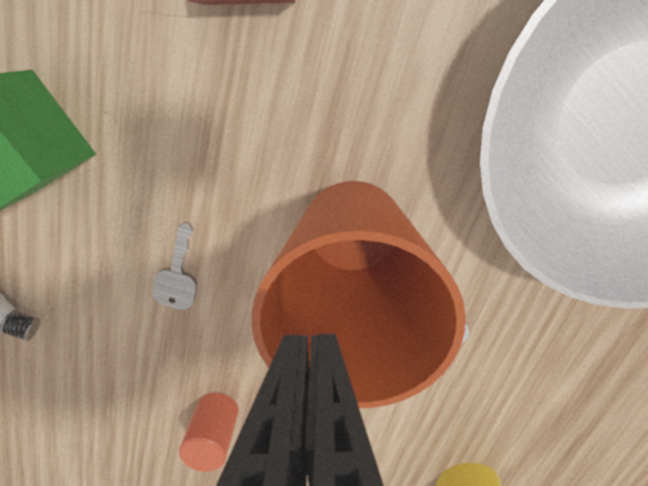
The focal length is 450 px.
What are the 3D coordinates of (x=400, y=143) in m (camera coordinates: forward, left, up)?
(0.212, -0.036, 0.047)

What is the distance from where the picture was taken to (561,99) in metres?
0.197

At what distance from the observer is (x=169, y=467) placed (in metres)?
0.314

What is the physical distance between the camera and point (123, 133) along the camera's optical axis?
0.216 m

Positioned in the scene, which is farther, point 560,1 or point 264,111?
point 264,111

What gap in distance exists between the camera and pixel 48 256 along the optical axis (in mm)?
247

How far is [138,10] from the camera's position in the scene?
0.634 feet

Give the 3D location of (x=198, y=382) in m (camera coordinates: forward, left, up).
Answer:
(0.280, 0.078, -0.087)

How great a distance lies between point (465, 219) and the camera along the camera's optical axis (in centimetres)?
22.7

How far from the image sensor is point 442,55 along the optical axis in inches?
7.70

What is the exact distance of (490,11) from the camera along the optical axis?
0.188 metres

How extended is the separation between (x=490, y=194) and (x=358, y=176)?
6.6cm

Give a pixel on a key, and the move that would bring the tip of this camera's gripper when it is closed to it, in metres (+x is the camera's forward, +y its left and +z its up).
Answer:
(176, 276), offset (0.132, 0.077, 0.012)

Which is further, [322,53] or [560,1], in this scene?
[322,53]

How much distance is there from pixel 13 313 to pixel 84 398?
0.251 feet

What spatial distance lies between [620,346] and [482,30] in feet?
0.630

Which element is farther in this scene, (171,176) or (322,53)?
(171,176)

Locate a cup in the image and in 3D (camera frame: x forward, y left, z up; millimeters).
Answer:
(363, 295), at (219, -20, -25)

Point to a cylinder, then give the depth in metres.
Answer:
(210, 432), 0.254 metres

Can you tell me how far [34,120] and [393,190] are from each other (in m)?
0.163
